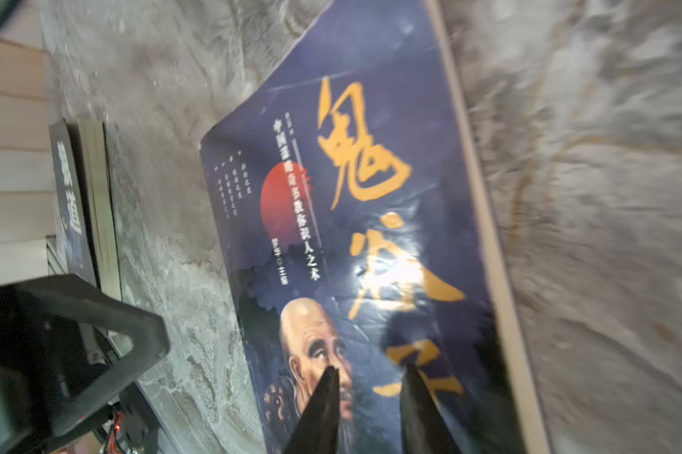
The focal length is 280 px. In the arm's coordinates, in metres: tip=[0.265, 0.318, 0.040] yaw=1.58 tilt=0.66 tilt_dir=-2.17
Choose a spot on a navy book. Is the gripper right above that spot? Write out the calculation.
Navy book: at (359, 243)
Spot straight below the gripper: (390, 367)
Offset right in the picture ≈ -0.014 m
Offset up in the picture ≈ 0.042 m
Picture right, in the arm's axes = (cos(yaw), sin(yaw)) = (cos(1.58), sin(1.58)) = (-0.009, 1.000)
Picture up, in the arm's axes = (-sin(yaw), cos(yaw)) = (-1.000, -0.009)
Move = offset right * picture right + offset up * picture up = -0.014 * (-0.009, 1.000) + 0.042 * (-1.000, -0.009) = (-0.042, -0.014) m
Target = tip + move = (0.265, 0.318) + (-0.042, -0.014) = (0.223, 0.304) m
Distance to move = sqrt((-0.042)^2 + (-0.014)^2) = 0.044 m
Lined up (within 0.02 m)? 0.044 >= 0.02, so no
